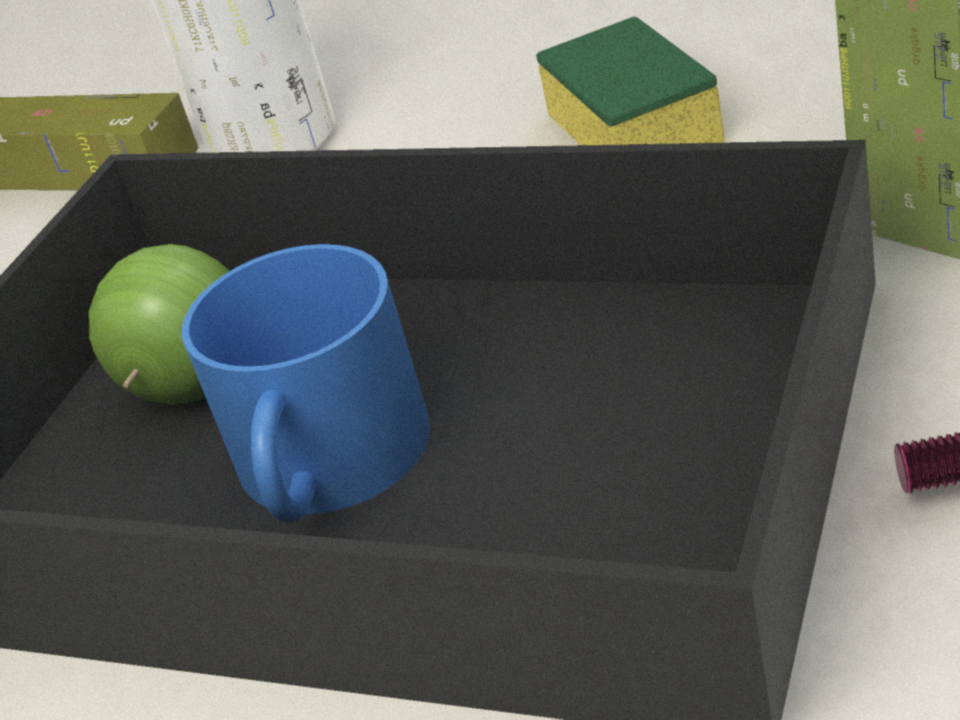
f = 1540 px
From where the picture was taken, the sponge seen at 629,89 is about 80 cm away.
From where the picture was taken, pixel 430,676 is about 54 cm away.
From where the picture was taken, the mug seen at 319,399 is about 61 cm away.
